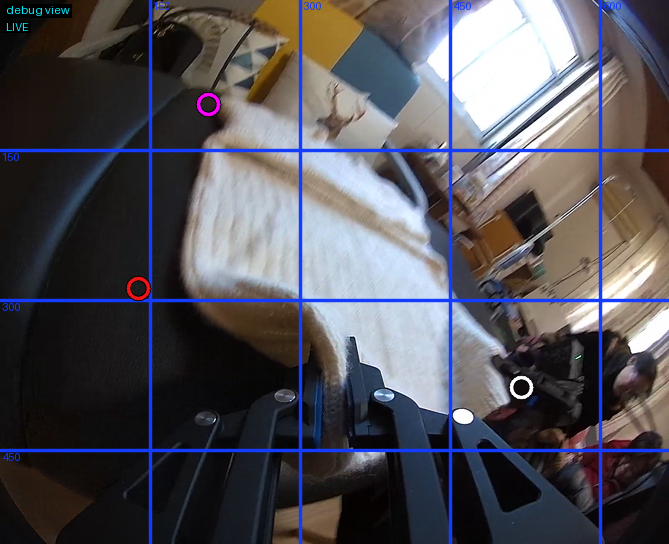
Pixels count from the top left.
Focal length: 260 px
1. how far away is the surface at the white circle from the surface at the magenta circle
Best guess: 60.9 centimetres.
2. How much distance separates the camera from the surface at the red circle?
Its depth is about 12.6 centimetres.
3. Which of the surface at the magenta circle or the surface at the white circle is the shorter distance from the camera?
I'd say the surface at the white circle.
